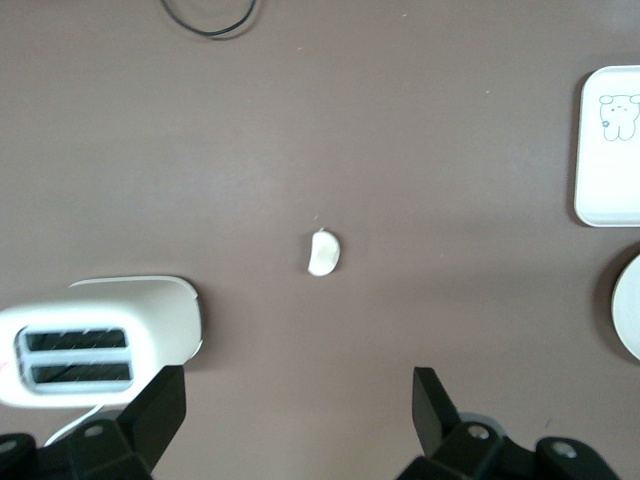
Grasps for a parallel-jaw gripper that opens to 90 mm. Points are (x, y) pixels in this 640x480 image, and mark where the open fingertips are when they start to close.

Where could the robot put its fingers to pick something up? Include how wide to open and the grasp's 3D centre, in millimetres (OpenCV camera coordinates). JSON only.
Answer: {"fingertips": [[306, 250], [345, 254]], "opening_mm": 59, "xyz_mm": [4, 12, 584]}

